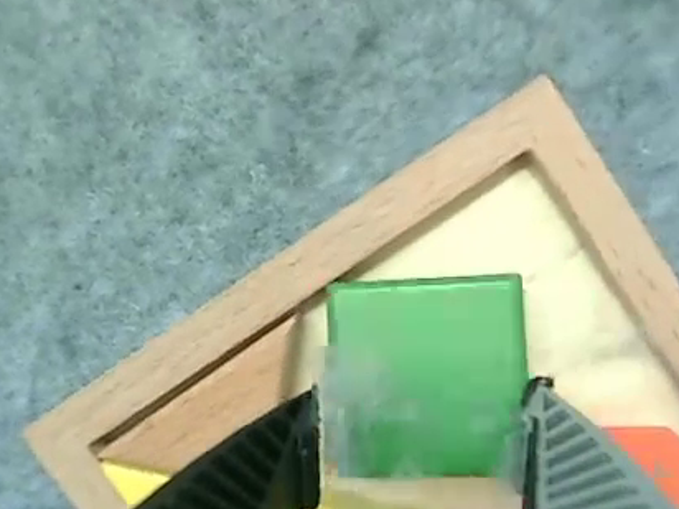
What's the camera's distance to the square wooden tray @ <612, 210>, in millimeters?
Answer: About 131 millimeters
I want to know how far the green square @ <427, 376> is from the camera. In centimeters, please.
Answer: About 12 centimeters
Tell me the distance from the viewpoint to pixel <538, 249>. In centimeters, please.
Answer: About 14 centimeters
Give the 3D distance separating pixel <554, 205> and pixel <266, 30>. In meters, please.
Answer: About 0.06 meters
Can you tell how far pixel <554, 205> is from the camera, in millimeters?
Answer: About 139 millimeters
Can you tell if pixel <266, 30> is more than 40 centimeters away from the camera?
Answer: Nope
